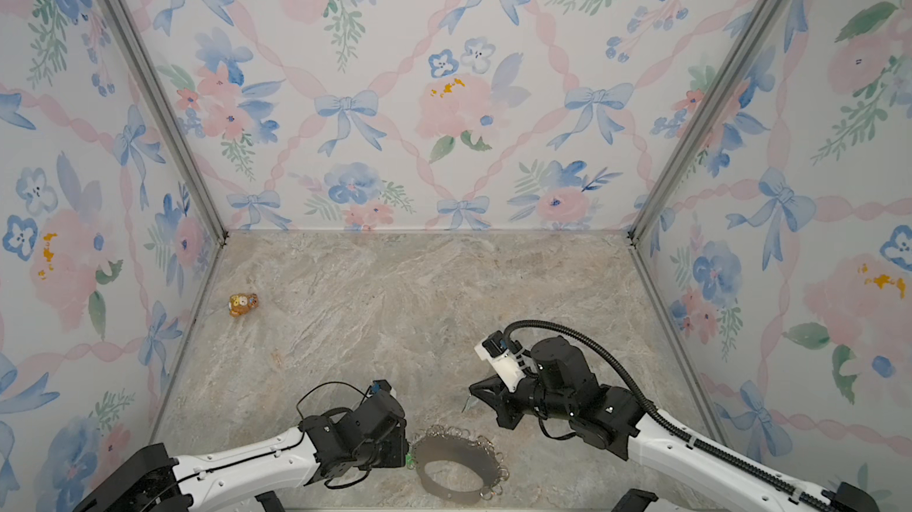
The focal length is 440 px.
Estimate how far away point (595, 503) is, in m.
0.805
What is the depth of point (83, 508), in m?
0.446
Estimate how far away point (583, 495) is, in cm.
81.2
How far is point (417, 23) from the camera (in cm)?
85.2
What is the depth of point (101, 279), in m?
0.775
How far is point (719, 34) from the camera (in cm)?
85.8
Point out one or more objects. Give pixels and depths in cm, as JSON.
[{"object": "small brown bear toy", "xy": [238, 304], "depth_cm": 103.6}]
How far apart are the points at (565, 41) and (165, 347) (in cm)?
108.2
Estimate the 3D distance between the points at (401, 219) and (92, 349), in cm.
77.4
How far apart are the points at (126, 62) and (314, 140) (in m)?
0.393
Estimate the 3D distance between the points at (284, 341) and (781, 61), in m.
1.133
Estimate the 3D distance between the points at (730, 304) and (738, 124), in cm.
37.5
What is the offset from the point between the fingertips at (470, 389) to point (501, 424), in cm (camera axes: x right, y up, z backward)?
3.7, -3.5, 8.3
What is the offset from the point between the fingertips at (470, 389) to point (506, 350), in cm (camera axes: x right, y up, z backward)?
4.2, 8.7, 10.0
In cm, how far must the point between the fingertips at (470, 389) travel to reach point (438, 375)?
18.5
